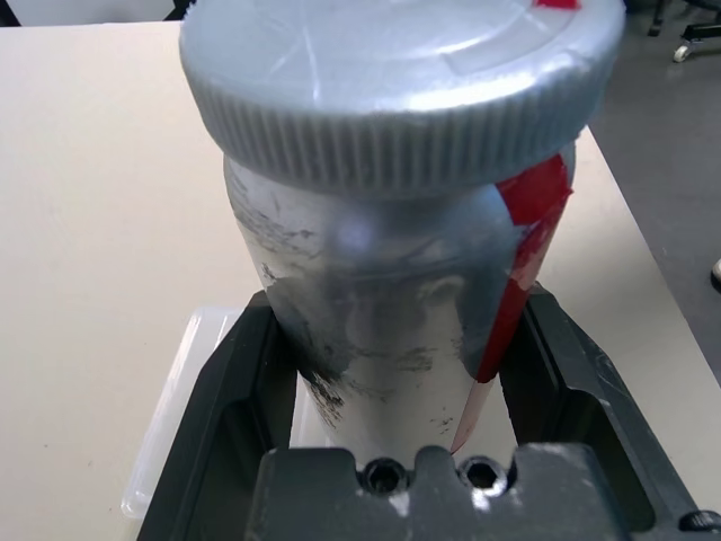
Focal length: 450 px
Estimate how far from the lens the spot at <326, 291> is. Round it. Roughly 3 in
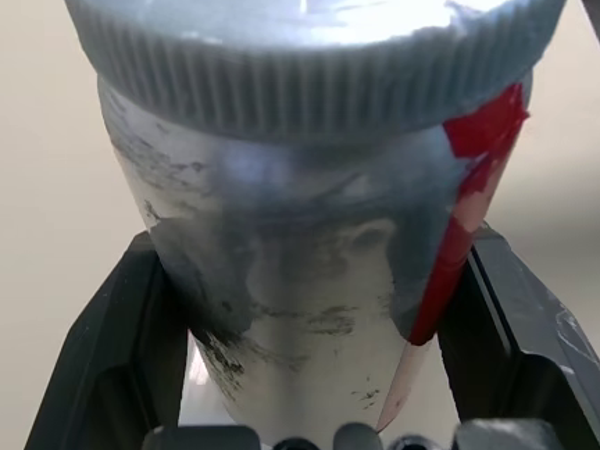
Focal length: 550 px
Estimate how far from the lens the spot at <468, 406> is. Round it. Roughly 4 in
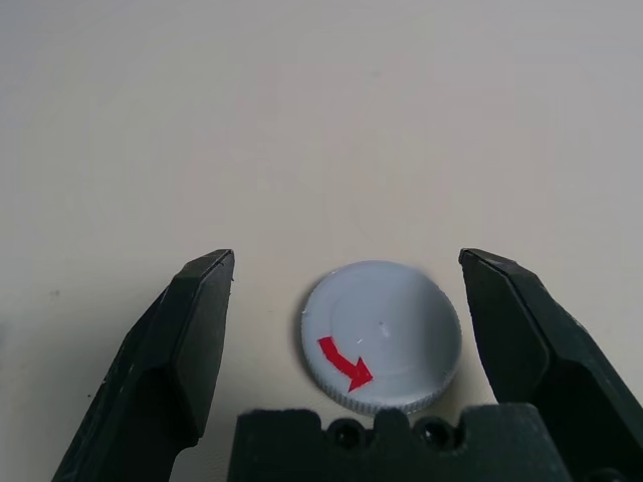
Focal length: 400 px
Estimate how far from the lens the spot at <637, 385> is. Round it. Roughly 5 in
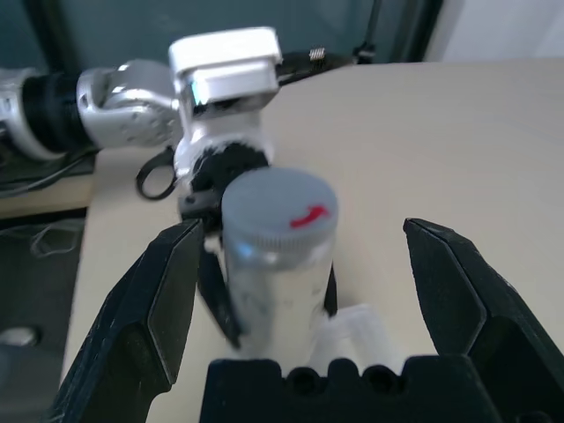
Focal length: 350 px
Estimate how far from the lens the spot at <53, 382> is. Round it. Roughly 19 in
